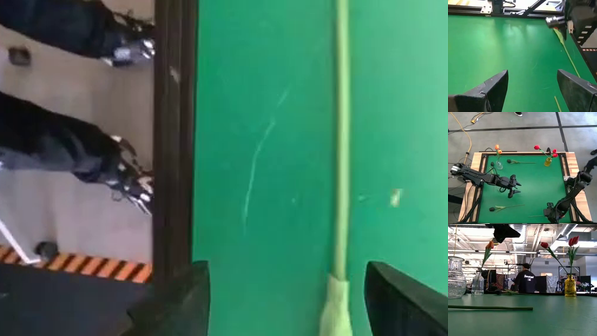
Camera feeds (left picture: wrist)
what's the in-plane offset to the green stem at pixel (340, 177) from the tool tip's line Right by 0.022 m and up by 0.018 m.
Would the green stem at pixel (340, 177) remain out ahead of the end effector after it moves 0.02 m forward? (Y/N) Y.
